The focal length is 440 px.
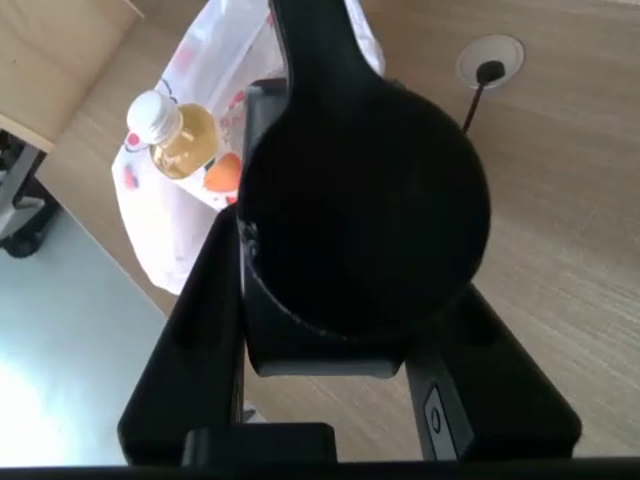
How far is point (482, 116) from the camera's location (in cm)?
40.7

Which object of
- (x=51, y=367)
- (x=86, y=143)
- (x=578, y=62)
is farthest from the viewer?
(x=51, y=367)

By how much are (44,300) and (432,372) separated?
1.969 m

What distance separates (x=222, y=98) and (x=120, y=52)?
406mm

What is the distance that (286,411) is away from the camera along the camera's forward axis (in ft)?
1.263

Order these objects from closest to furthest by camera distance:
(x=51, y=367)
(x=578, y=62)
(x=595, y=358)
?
(x=595, y=358)
(x=578, y=62)
(x=51, y=367)

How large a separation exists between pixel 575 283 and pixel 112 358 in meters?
1.474

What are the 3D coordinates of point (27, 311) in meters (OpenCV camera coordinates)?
(-1.219, 0.299, 1.692)

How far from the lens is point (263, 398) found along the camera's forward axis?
0.398 m

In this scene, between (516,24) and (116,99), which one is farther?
(116,99)

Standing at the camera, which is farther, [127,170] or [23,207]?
[23,207]

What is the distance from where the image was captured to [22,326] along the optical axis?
167.2 cm

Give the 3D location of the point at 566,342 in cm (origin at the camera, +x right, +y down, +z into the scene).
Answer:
(17.2, 7.2, 32.4)

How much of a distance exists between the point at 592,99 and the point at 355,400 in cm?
31.4

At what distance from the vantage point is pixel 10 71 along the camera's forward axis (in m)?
0.621

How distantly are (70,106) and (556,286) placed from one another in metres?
0.755

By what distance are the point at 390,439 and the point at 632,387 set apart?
6.50 inches

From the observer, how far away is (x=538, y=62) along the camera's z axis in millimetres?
404

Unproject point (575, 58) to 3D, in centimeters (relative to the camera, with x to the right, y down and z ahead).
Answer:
(21.7, -15.6, 39.2)

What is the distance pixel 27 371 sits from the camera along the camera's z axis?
5.145 ft

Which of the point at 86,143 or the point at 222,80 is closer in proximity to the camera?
the point at 222,80

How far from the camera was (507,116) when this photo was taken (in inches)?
15.67

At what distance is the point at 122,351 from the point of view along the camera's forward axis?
4.699ft
